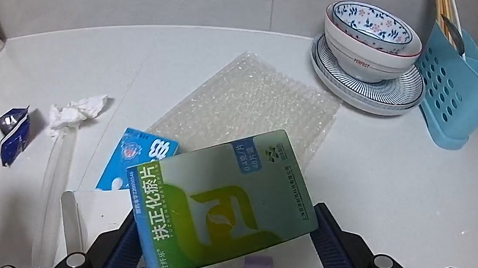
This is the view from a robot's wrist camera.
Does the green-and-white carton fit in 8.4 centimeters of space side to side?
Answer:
yes
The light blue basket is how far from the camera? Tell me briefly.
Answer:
Roughly 26.0 centimeters.
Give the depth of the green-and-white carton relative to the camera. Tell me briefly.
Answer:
Its depth is about 10.3 centimeters.
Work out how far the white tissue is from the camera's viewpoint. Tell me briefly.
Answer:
Somewhere near 30.5 centimeters.
